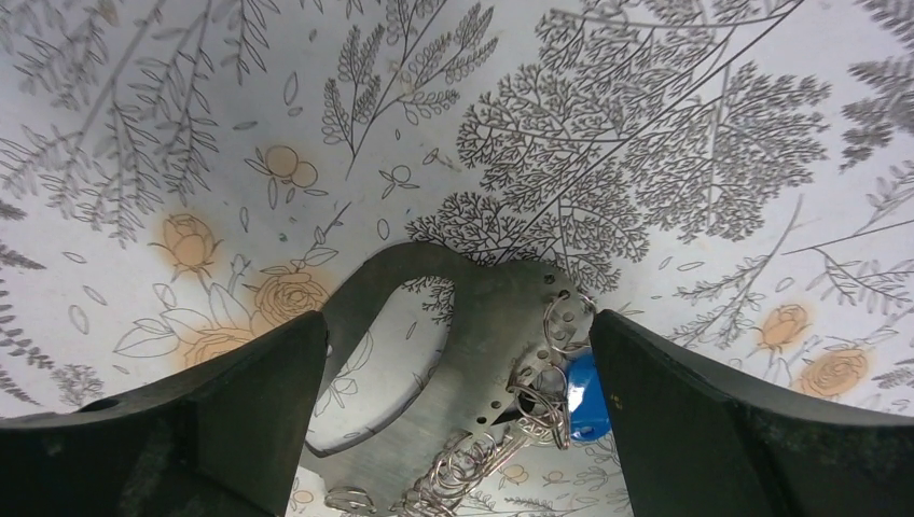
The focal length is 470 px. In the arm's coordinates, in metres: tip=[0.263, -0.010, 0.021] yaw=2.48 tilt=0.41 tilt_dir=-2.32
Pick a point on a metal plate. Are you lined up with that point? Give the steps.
Metal plate: at (506, 293)
Spot straight below the gripper: (457, 291)
Offset right in the image ≈ 0.016 m
Offset up in the image ≈ 0.000 m
Image right, in the arm's axes = (cos(yaw), sin(yaw)) = (cos(2.48), sin(2.48)) = (-0.789, 0.614)
Image up, in the arm's axes = (-sin(yaw), cos(yaw)) = (-0.614, -0.789)
Move = offset right * image right + offset up * image up = 0.016 * (-0.789, 0.614) + 0.000 * (-0.614, -0.789) = (-0.013, 0.010) m
Target = tip + move = (0.263, -0.010) + (-0.013, 0.010) = (0.250, 0.000) m
Length of the move = sqrt((-0.013)^2 + 0.010^2) = 0.016 m
Lined up (within 0.02 m)? 0.016 < 0.02, so yes
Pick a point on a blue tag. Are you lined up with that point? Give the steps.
Blue tag: at (589, 414)
Spot straight below the gripper: (457, 291)
Offset right in the image ≈ 0.054 m
Offset up in the image ≈ -0.059 m
Image right, in the arm's axes = (cos(yaw), sin(yaw)) = (cos(2.48), sin(2.48)) = (-0.789, 0.614)
Image up, in the arm's axes = (-sin(yaw), cos(yaw)) = (-0.614, -0.789)
Move = offset right * image right + offset up * image up = 0.054 * (-0.789, 0.614) + (-0.059) * (-0.614, -0.789) = (-0.006, 0.080) m
Target = tip + move = (0.263, -0.010) + (-0.006, 0.080) = (0.257, 0.070) m
Length of the move = sqrt((-0.006)^2 + 0.080^2) = 0.080 m
Lined up (within 0.02 m)? 0.080 >= 0.02, so no
